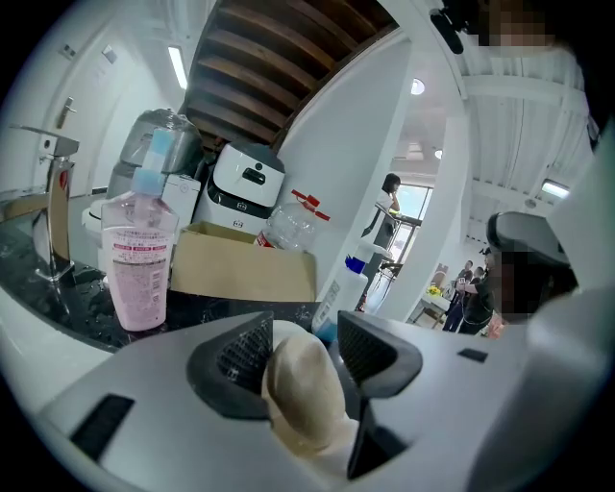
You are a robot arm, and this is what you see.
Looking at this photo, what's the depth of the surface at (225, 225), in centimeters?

around 88.6 cm

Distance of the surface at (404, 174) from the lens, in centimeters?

around 612.0 cm

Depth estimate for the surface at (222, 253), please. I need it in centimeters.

around 44.5 cm

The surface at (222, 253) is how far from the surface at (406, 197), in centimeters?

around 838.0 cm

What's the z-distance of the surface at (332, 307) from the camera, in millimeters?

around 195 mm

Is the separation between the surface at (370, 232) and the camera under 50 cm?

no

